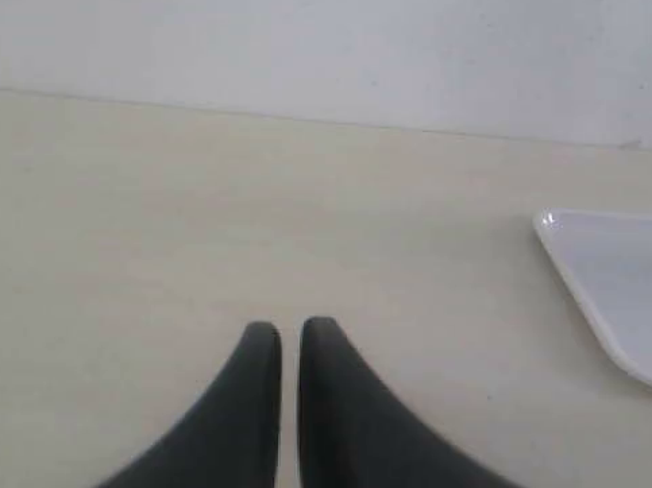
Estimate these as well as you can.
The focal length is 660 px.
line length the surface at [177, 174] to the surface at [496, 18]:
0.329 meters
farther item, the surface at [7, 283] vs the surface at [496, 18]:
The surface at [496, 18]
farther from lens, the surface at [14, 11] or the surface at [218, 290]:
The surface at [14, 11]
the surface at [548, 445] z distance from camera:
0.358 meters
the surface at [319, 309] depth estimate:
0.425 meters
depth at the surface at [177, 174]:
0.552 meters
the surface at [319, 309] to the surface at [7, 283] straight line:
0.197 meters
